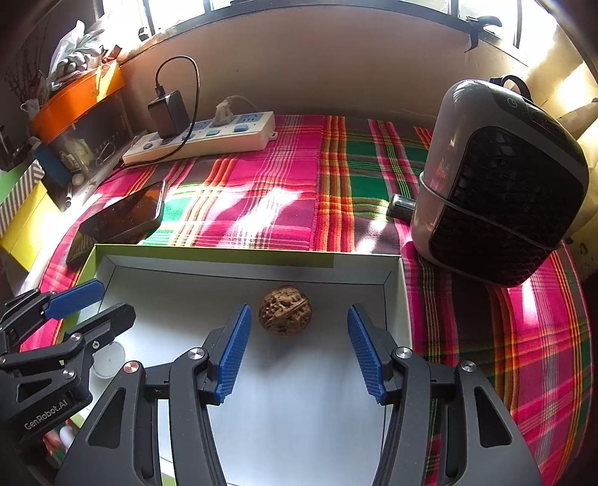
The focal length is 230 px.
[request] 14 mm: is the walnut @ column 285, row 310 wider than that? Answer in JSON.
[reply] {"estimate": true}
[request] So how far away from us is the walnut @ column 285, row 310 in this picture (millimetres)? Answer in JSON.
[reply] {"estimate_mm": 117}
